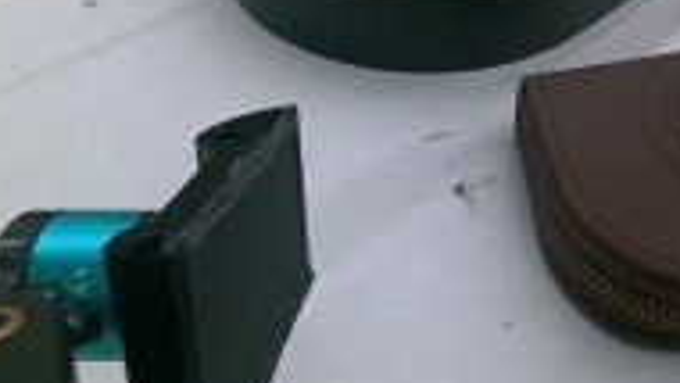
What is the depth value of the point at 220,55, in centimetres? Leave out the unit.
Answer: 26.0
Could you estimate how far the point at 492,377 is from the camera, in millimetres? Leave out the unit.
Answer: 173
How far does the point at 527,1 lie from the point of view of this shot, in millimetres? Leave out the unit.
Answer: 232
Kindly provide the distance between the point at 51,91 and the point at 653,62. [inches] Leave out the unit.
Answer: 7.1
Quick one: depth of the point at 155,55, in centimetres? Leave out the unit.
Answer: 26.2
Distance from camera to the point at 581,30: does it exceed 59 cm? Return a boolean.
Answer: False
